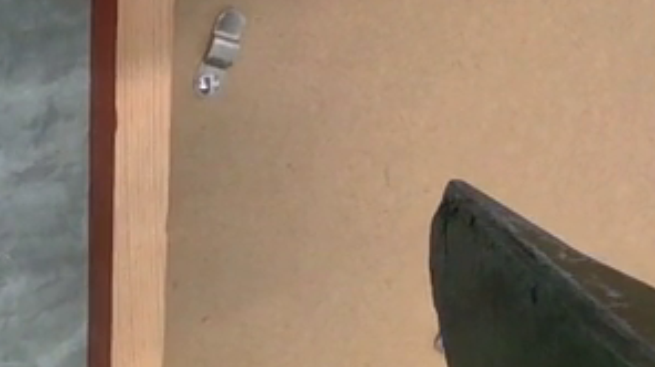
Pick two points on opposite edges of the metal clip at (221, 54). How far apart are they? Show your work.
Real size: about 2.4 cm
Edges: (207, 96), (236, 10)
Size in pixels = sqrt((236 - 207)^2 + (96 - 10)^2) = 91 px
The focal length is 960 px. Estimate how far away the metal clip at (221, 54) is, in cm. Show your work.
Distance from the camera = focal length * real size / size in pixels = 960 * 2.4 / 91 = 25.3 cm
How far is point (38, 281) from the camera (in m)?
0.246
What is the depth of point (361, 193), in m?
0.282
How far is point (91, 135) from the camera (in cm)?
24.0
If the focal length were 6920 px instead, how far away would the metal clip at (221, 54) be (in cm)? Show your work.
Distance from the camera = focal length * real size / size in pixels = 6920 * 2.4 / 91 = 182.5 cm
